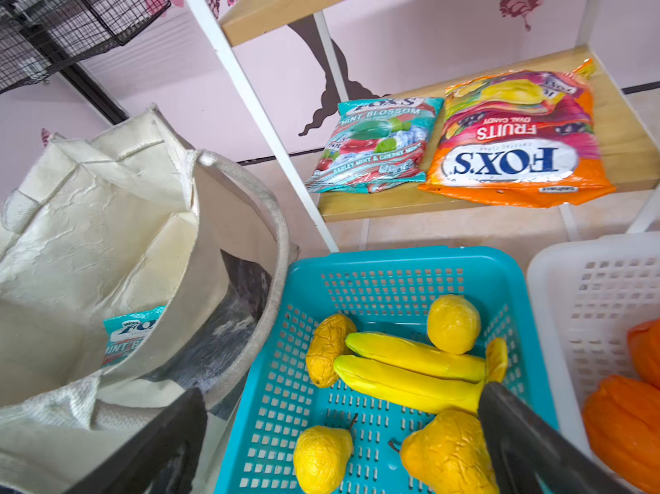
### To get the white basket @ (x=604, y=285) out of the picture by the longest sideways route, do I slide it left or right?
left

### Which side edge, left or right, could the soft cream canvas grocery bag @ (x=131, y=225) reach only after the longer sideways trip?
right

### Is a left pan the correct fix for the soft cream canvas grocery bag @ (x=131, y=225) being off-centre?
yes

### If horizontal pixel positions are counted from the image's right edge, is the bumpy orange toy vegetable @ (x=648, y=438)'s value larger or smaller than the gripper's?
smaller

